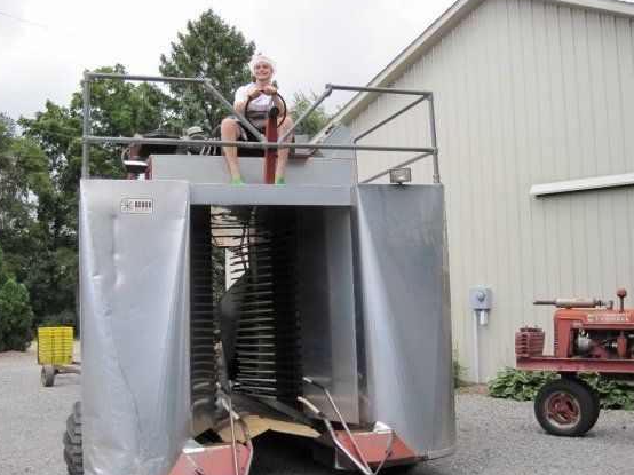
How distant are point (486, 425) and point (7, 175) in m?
44.5

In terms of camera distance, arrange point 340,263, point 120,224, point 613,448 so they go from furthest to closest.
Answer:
point 613,448 → point 340,263 → point 120,224

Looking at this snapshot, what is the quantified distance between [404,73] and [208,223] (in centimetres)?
748

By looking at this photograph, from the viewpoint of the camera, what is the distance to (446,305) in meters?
5.95

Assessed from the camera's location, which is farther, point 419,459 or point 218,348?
point 218,348

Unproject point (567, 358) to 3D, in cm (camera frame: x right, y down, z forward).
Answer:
(251, 122, 811)

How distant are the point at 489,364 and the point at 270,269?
16.7ft

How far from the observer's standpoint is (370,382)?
18.8 feet

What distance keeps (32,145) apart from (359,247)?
132 ft

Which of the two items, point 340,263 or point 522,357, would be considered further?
point 522,357

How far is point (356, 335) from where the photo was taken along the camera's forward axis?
5.94 metres

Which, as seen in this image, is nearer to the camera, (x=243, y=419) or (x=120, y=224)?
(x=120, y=224)

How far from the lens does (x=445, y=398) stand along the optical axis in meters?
5.84

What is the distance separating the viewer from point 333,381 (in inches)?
247

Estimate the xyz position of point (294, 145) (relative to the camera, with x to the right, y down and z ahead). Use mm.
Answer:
(-160, -656, 5772)

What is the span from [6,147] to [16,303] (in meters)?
26.1

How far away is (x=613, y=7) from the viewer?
998 centimetres

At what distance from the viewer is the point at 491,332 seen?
453 inches

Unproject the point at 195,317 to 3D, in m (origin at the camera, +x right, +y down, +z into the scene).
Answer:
(-0.97, 0.63, 6.39)

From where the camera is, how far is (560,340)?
326 inches

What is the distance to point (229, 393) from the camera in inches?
263

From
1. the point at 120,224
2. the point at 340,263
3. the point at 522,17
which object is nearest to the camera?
the point at 120,224

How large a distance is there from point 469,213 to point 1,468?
24.5ft
